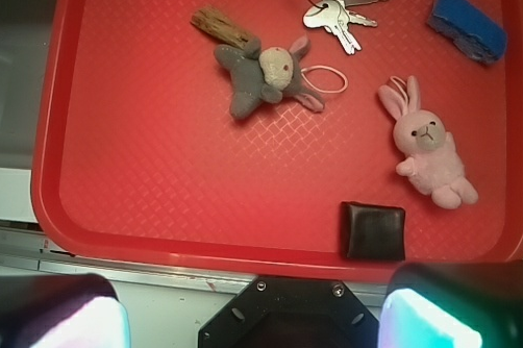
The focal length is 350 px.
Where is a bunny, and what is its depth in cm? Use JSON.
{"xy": [427, 143], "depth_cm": 26.2}
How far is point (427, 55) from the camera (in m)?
0.299
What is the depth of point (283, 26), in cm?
30.5
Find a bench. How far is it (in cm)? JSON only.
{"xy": [168, 302], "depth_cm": 29.3}
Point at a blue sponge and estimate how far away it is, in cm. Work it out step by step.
Position in the image: (465, 24)
Edges: (434, 1), (502, 56)
Size in pixels = sqrt((502 - 434)**2 + (56 - 1)**2) = 87 px
Real size ~ 7.4 cm
Distance = focal length * real size / size in pixels = 350 * 7.4 / 87 = 29.8 cm
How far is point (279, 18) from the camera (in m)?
0.306
